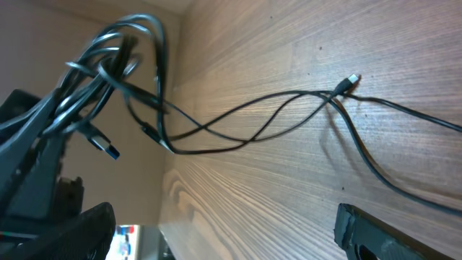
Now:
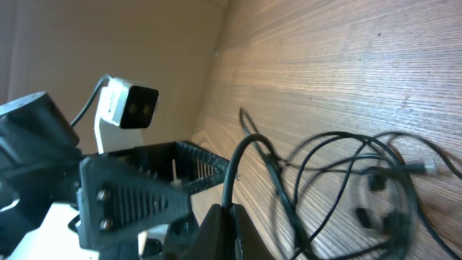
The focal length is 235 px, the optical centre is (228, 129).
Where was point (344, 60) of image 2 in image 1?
[294, 76]
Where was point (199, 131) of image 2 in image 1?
[170, 169]
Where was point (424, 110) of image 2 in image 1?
[377, 113]
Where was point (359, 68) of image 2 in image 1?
[310, 82]
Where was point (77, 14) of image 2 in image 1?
[18, 70]
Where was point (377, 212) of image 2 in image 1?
hidden
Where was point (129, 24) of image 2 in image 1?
hidden
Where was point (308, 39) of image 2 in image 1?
[258, 62]
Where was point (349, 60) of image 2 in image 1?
[299, 76]
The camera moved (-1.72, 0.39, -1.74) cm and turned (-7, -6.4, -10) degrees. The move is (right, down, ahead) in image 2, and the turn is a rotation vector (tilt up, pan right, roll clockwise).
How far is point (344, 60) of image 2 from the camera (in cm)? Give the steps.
Match in image 1: (294, 76)
Lens distortion: small
Without the rotation = (294, 76) rotated by (7, 6.4, 10) degrees = (338, 58)
Parallax in x = 338 - 344 = -6 px, too small to triangulate
Depth: about 30.8 cm
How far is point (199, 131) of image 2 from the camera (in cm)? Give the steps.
Match in image 1: (170, 169)
Lens distortion: small
Without the rotation = (170, 169) rotated by (7, 6.4, 10) degrees = (194, 131)
Parallax in x = 194 - 199 = -5 px, too small to triangulate
Depth: about 83.7 cm
